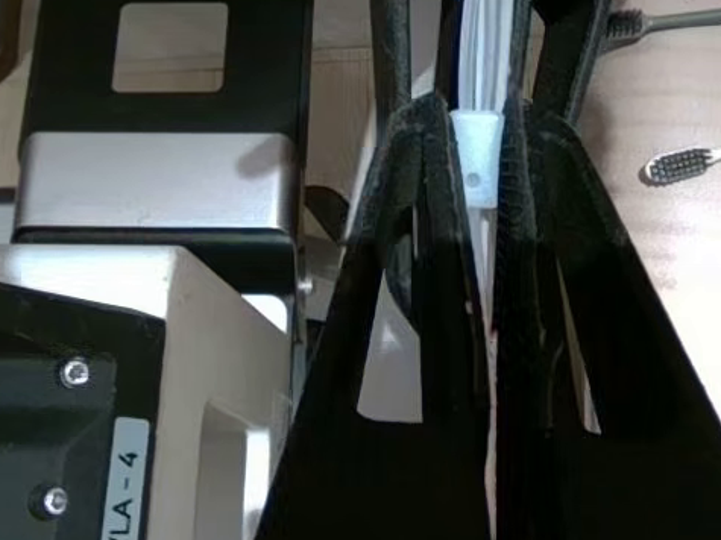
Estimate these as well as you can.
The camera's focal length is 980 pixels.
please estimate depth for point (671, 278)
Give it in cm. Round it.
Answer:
About 39 centimetres.
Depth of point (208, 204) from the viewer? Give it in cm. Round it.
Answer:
The depth is 53 centimetres.
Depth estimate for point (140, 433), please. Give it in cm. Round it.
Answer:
Roughly 25 centimetres from the viewpoint.
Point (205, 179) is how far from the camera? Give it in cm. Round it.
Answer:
Around 53 centimetres.
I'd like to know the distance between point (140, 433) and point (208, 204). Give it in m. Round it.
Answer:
Best guess: 0.29 metres.
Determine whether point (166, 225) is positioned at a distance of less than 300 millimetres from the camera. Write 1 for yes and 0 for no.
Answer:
0
